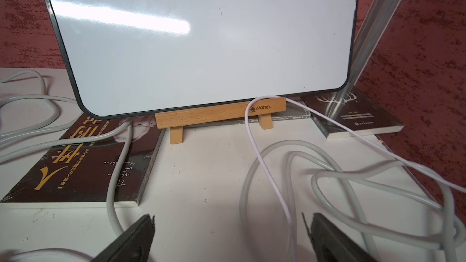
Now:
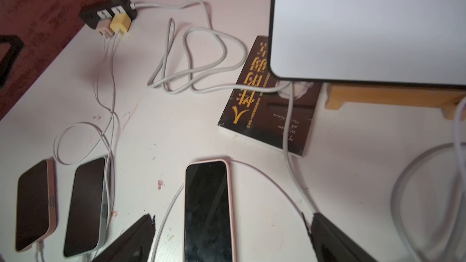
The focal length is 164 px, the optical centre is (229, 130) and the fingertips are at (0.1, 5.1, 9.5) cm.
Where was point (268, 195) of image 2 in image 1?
out of view
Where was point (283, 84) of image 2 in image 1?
[118, 128]
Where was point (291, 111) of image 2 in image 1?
[125, 154]
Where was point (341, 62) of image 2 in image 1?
[159, 88]
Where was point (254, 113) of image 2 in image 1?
[74, 168]
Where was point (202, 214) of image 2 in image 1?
out of view
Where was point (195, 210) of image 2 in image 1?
out of view
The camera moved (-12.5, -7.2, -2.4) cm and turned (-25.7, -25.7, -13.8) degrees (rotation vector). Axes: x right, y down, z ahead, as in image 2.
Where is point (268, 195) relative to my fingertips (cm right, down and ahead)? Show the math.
Same point in image 1: out of view, so can't triangulate
Depth by eye ≈ 24.6 cm
Right of the camera ≈ 5.8 cm
Down from the camera ≈ 9.1 cm
Offset = (right, down, depth) - fingertips = (5.8, 9.1, 24.6) - (0.1, 5.1, 9.5) = (5.7, 4.0, 15.1) cm
Is that point where the fingertips would close? no
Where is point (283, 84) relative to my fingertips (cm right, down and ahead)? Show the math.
Same point in image 1: (118, 128)
Lens distortion: small
Without the rotation = (118, 128) rotated by (25.7, 25.7, 13.8) degrees = (210, 38)
Shift in x = 210 - 283 = -73 px
Pixels from centre = 210 - 229 = -19 px
Depth = (focal length · move right - pixels from centre · move ahead) / shift = (164 · (-12.5) - (-19) · (-2.4)) / (-73) = (-2050 - 45.6) / (-73) = -2095.6 / (-73) = 28.7 cm
Right of the camera ≈ 9.4 cm
Down from the camera ≈ -7.5 cm
Offset = (right, down, depth) - fingertips = (9.4, -7.5, 28.7) - (0.1, 5.1, 9.5) = (9.3, -12.6, 19.2) cm
Is that point where the fingertips would close? no
